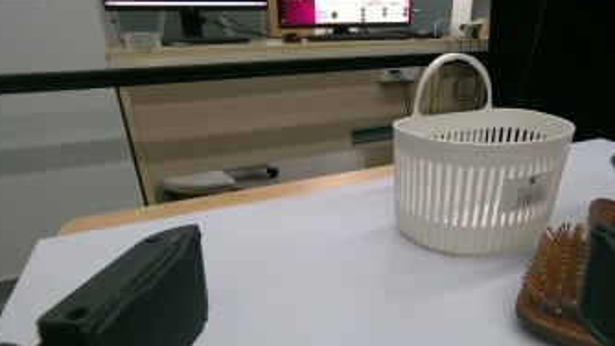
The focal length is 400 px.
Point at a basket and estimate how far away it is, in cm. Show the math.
Pixel: (481, 179)
Opposite edges: (394, 137), (560, 181)
Size in the image = √((560 − 394)² + (181 − 137)²) = 172 px
Actual size ≈ 14.2 cm
Depth = focal length × actual size ÷ size in the image = 400 × 14.2 ÷ 172 = 33.0 cm
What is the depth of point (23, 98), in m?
1.127
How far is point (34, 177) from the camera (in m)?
1.208
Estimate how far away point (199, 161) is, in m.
1.445
